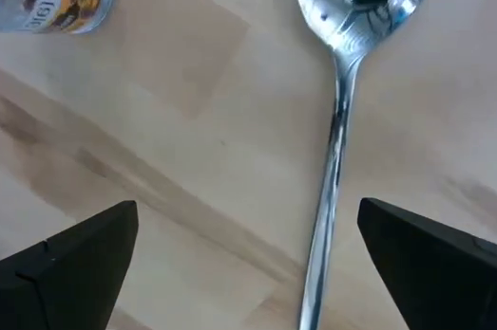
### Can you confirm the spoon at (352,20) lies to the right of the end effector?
Yes.

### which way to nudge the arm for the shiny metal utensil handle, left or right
Right.

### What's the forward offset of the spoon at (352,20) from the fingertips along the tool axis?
11 mm.

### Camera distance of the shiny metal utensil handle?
110 mm.

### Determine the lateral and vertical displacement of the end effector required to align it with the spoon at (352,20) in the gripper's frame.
29 mm to the right; 64 mm up.

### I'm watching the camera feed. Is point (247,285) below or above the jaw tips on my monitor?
Below.

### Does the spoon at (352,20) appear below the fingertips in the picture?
No.

